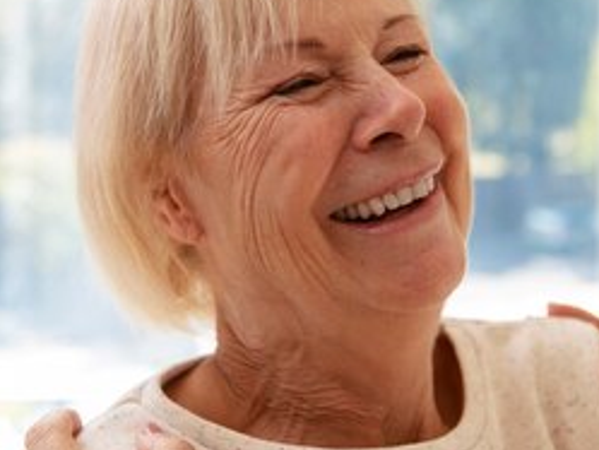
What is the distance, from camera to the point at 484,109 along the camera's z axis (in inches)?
143

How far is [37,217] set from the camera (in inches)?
139

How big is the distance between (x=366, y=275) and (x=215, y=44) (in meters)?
0.25

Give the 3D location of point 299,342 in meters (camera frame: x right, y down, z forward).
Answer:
(0.00, 0.11, 1.27)

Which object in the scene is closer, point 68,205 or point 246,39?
point 246,39

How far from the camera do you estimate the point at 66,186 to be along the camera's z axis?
11.6 feet

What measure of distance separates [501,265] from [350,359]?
8.06 feet

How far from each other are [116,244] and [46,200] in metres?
2.19

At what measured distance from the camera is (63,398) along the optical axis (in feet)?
11.6

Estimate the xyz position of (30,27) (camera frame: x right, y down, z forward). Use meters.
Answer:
(-0.69, -0.50, 3.48)

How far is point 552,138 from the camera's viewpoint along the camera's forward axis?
12.1 feet

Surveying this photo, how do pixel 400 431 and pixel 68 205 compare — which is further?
pixel 68 205

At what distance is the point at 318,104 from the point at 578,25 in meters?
2.56

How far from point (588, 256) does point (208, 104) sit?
8.61ft

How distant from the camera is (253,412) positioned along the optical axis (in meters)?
1.29

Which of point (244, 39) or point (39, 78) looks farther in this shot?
point (39, 78)

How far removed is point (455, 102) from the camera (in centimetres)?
132

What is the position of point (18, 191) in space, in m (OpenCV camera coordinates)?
(-0.72, -0.09, 3.51)

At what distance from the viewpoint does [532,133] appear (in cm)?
367

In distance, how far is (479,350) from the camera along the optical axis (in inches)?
52.6

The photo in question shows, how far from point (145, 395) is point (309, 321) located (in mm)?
164
